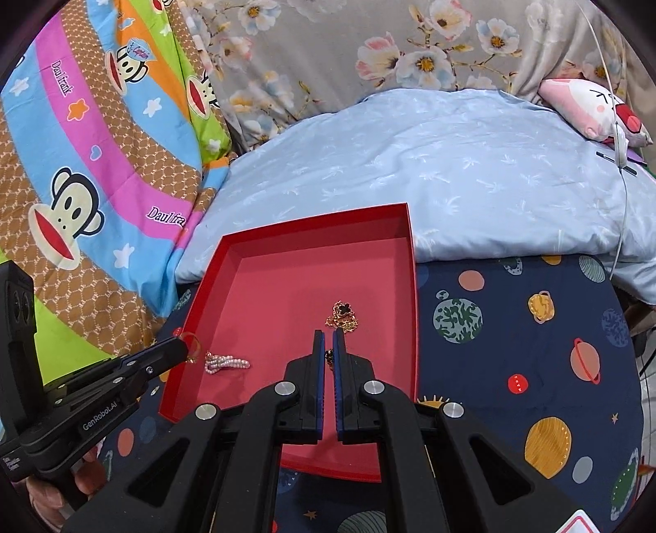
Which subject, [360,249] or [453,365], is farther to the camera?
[360,249]

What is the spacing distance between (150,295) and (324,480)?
40.5cm

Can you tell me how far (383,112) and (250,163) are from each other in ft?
1.569

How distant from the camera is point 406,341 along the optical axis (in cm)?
21.0

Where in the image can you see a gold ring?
(192, 343)

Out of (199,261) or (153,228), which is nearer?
(199,261)

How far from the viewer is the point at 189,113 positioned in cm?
63.7

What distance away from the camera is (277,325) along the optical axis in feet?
0.872

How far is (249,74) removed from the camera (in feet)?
2.391

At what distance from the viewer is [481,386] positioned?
17.0cm

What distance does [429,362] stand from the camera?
0.668ft

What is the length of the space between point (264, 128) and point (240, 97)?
0.613 ft

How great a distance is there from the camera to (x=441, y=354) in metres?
0.205

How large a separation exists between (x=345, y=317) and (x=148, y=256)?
1.363 feet

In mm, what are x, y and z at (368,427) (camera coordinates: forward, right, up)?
(65, 11, -45)

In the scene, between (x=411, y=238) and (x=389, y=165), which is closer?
(x=411, y=238)

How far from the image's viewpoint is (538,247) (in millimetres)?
220

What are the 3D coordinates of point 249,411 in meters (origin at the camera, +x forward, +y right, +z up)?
(0.065, -0.024, -0.040)
